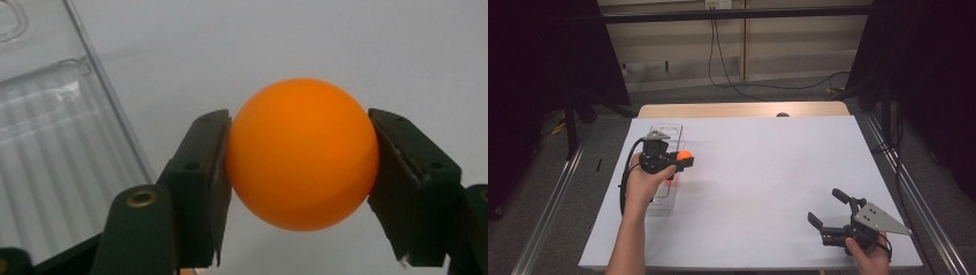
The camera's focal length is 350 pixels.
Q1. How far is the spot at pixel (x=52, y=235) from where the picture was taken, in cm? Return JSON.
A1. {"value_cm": 18.2}

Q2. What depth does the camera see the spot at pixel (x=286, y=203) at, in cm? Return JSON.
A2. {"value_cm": 7.6}

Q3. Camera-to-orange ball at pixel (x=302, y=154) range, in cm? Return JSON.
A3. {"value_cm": 6.8}

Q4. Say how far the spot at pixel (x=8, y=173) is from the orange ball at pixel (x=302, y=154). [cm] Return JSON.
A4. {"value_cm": 18.4}

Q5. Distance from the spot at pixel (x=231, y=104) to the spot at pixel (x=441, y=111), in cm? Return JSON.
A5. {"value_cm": 15.8}

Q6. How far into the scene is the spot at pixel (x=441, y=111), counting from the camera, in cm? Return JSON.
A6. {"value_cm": 25.4}

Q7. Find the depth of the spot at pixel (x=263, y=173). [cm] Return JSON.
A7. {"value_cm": 7.5}

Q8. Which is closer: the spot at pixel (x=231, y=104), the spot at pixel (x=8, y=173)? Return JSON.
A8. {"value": "spot at pixel (x=8, y=173)"}

